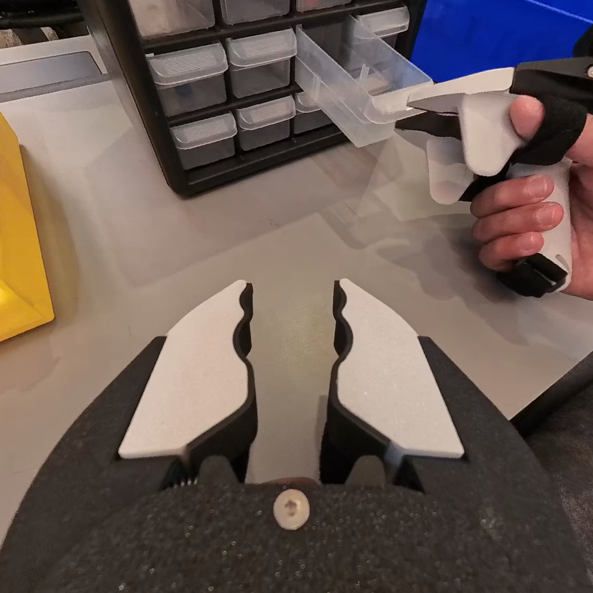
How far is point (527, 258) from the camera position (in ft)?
0.63

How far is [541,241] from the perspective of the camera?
18.5cm

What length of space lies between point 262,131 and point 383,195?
132 mm

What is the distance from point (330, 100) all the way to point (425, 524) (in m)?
0.27

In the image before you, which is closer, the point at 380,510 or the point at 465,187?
the point at 380,510

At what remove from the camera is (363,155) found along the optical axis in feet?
1.08

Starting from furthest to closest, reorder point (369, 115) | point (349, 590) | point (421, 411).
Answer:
point (369, 115) > point (421, 411) > point (349, 590)

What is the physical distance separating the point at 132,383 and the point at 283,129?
29.1 centimetres

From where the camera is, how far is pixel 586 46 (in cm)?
21.6

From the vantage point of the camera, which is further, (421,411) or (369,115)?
(369,115)

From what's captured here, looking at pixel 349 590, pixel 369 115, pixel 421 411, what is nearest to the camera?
pixel 349 590

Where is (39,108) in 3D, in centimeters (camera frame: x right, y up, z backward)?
(-31.5, 23.1, -36.8)

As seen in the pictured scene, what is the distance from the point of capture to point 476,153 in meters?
0.18

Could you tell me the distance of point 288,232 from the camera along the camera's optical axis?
26.2cm

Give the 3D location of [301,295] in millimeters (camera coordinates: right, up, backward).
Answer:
(5, 0, -226)

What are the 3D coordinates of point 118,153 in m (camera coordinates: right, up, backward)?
(-0.191, 0.154, -0.321)

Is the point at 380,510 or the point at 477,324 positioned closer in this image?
the point at 380,510

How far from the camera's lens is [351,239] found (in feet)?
0.85

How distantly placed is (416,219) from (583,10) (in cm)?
42.9

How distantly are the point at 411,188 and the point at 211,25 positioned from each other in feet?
0.69

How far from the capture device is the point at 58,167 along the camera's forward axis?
0.31m

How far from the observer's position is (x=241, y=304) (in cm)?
10.9
